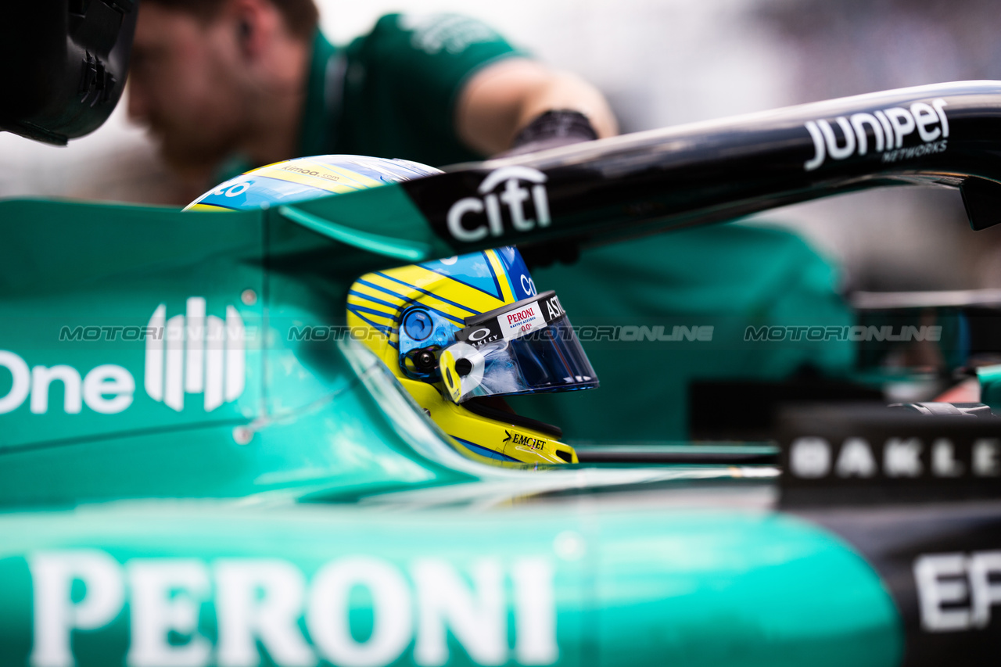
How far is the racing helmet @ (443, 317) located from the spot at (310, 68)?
2 feet
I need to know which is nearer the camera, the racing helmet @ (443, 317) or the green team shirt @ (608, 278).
The racing helmet
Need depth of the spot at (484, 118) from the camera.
4 feet
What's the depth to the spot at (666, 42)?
6 feet
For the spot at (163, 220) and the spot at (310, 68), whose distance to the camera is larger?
The spot at (310, 68)
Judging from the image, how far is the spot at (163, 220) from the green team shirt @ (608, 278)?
3 feet
